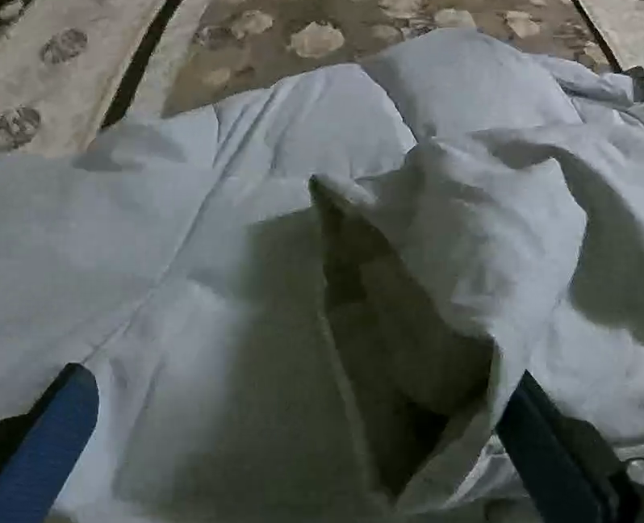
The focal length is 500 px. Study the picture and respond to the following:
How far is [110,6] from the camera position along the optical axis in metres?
0.437

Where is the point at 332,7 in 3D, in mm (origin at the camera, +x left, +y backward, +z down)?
(-13, -443, -246)

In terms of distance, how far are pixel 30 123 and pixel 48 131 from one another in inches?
1.04

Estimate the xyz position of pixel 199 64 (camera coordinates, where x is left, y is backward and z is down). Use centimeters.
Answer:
(10.0, -38.5, -16.4)

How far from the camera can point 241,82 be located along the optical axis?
37.3cm

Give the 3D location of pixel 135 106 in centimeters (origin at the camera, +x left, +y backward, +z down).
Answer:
(14.4, -35.6, -12.0)

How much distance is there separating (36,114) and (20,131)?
0.021 m

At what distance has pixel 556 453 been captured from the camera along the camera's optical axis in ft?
0.267

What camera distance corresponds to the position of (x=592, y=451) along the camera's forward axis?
3.05 inches

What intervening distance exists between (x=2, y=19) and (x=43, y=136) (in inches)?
9.44

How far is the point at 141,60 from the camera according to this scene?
388mm

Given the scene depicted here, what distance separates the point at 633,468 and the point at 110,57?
456mm

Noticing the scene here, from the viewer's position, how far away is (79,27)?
0.415 metres

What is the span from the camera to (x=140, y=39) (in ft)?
1.332

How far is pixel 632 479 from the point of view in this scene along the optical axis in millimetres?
68

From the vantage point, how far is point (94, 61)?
38.6cm
